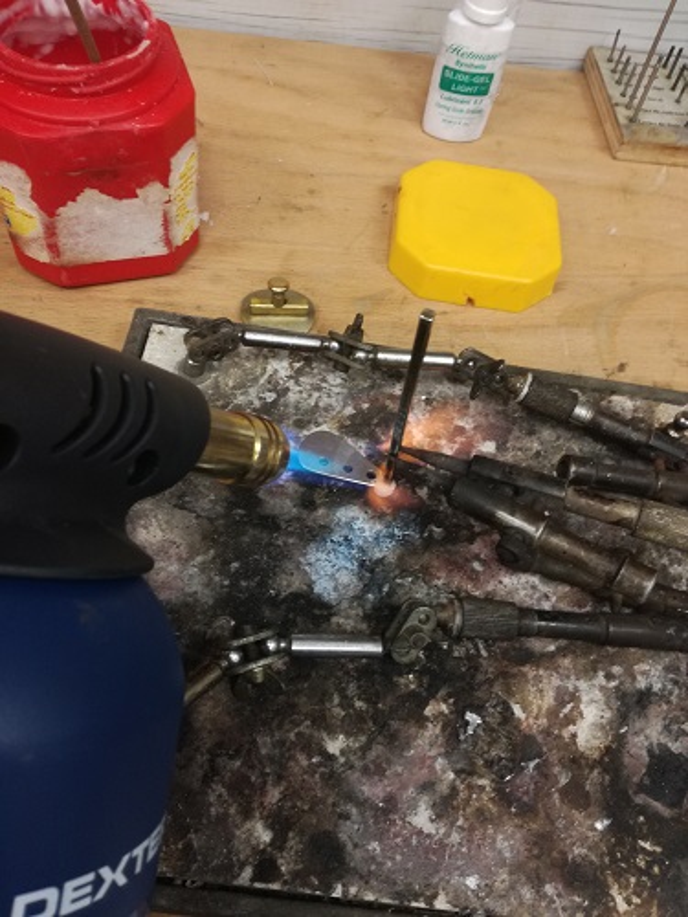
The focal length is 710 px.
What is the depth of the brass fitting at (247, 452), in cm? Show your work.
Edges: (207, 438), (288, 460)
True size across the line of sight: about 2.6 cm
Apparent size = sqrt((288 - 207)^2 + (460 - 438)^2) = 84 px
Depth = focal length * true size / apparent size = 710 * 2.6 / 84 = 22.0 cm
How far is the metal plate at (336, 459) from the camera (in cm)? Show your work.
Edges: (294, 446), (377, 475)
True size across the line of sight: about 3.3 cm
Apparent size = sqrt((377 - 294)^2 + (475 - 446)^2) = 88 px
Depth = focal length * true size / apparent size = 710 * 3.3 / 88 = 26.6 cm
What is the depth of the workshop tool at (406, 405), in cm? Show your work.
Edges: (428, 309), (388, 481)
True size across the line of sight: about 5.7 cm
Apparent size = sqrt((428 - 388)^2 + (481 - 309)^2) = 177 px
Depth = focal length * true size / apparent size = 710 * 5.7 / 177 = 22.9 cm
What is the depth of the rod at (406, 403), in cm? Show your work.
Edges: (428, 309), (388, 480)
True size across the line of sight: about 5.7 cm
Apparent size = sqrt((428 - 388)^2 + (480 - 309)^2) = 176 px
Depth = focal length * true size / apparent size = 710 * 5.7 / 176 = 23.0 cm
